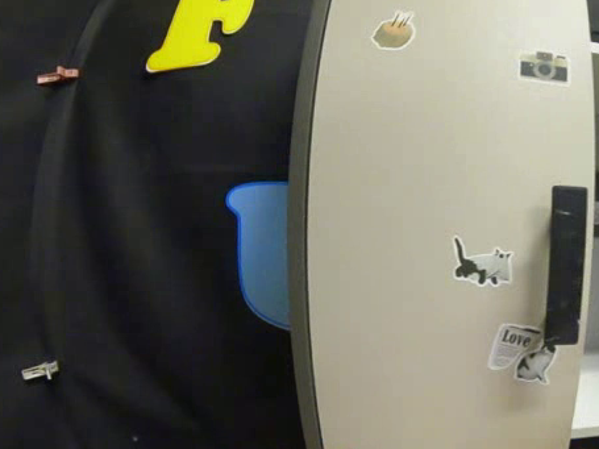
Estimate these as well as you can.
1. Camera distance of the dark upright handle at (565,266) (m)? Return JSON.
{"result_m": 0.275}
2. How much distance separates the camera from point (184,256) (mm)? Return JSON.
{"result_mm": 844}
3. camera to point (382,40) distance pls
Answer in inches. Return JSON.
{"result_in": 14.1}
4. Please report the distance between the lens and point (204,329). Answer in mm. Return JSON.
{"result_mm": 839}
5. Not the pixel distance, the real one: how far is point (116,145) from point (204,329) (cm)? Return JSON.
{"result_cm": 49.2}
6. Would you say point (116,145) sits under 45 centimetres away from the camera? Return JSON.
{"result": false}
